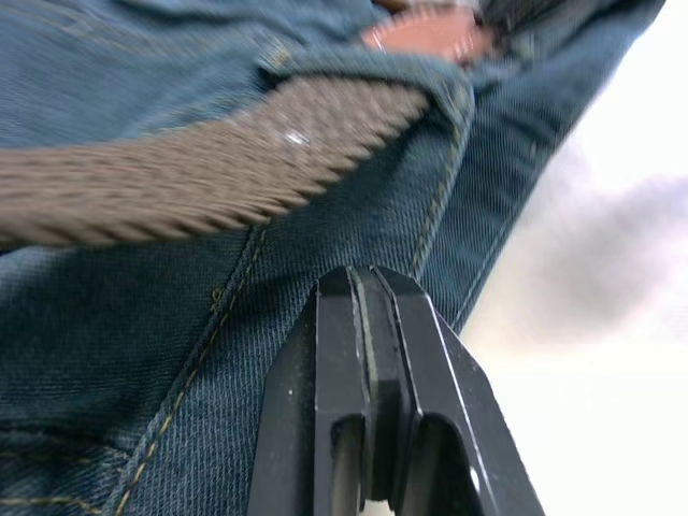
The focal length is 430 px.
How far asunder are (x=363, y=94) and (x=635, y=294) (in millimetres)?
142

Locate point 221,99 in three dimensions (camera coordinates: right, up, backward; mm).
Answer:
(-33, 45, -120)

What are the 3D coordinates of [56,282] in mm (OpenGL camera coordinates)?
(-52, -5, -78)

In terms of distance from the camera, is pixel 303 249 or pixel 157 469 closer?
pixel 157 469

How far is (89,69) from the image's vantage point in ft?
0.427

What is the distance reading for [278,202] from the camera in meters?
0.080

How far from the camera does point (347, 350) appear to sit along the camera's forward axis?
0.063 metres

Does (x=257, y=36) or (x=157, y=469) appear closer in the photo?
(x=157, y=469)

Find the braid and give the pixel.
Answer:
[216,161]

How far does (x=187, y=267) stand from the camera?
0.093 meters

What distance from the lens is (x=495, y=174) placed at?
124mm

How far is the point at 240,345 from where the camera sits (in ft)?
0.300

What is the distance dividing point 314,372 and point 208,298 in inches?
1.69

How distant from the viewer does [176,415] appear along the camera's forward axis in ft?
0.271

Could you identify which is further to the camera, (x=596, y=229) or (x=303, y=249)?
(x=596, y=229)

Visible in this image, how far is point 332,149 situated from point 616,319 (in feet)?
0.438

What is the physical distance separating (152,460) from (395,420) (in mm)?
48

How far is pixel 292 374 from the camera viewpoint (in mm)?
62
